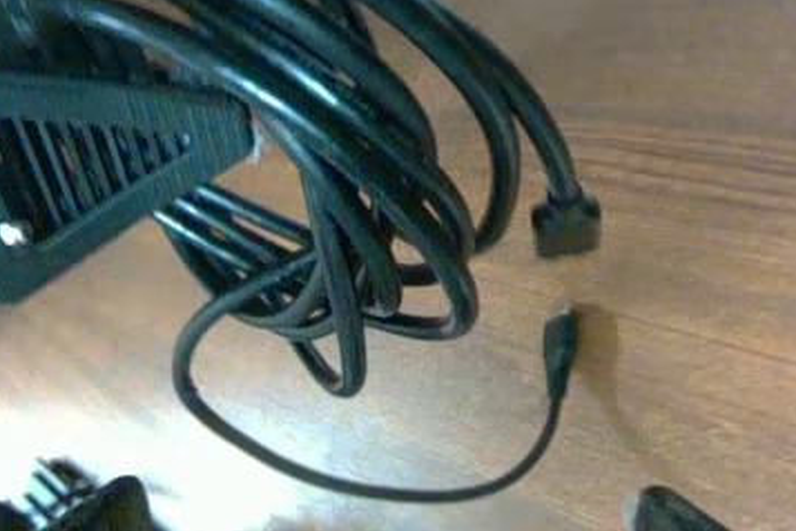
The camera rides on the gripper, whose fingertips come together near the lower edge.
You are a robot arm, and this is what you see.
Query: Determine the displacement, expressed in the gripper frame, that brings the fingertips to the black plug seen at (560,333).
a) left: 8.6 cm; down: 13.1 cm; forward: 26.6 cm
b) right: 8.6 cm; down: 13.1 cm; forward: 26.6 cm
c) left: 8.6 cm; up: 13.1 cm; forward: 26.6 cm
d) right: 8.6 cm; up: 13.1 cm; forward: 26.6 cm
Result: b
